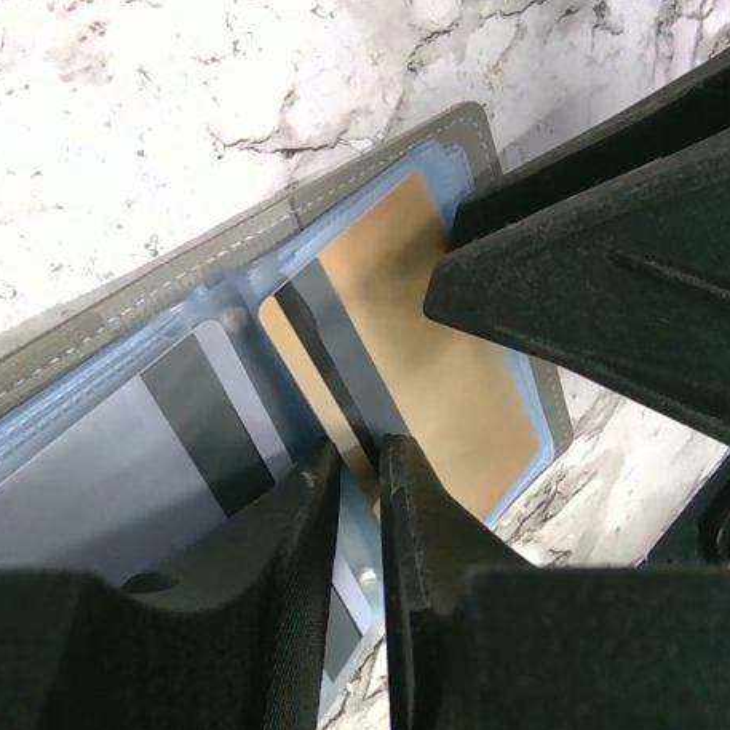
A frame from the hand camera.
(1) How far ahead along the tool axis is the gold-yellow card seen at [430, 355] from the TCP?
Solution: 0.9 in
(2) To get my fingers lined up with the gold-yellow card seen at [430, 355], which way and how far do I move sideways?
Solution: right by 0.6 in
